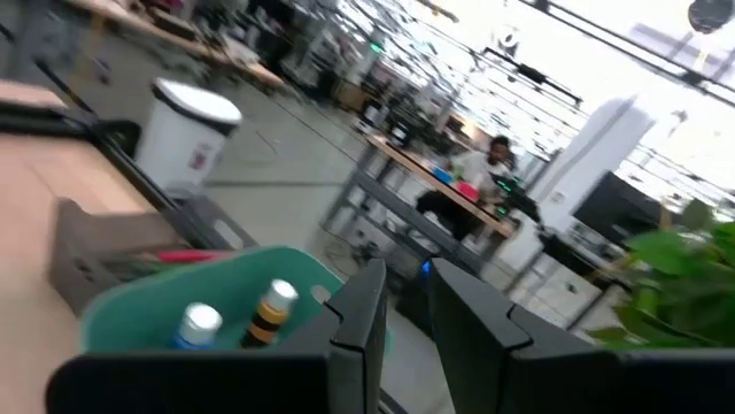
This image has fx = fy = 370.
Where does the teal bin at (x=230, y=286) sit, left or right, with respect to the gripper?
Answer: To bring the tool in line with the teal bin at (x=230, y=286), nudge it left.
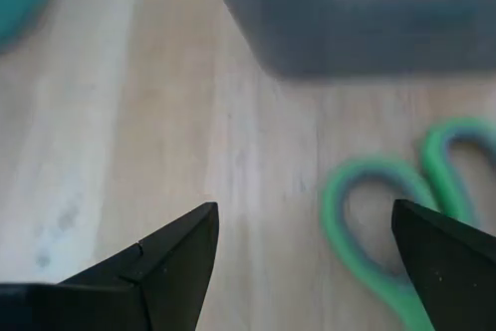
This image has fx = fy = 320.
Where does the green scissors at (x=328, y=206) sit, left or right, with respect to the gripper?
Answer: To bring the tool in line with the green scissors at (x=328, y=206), nudge it right.
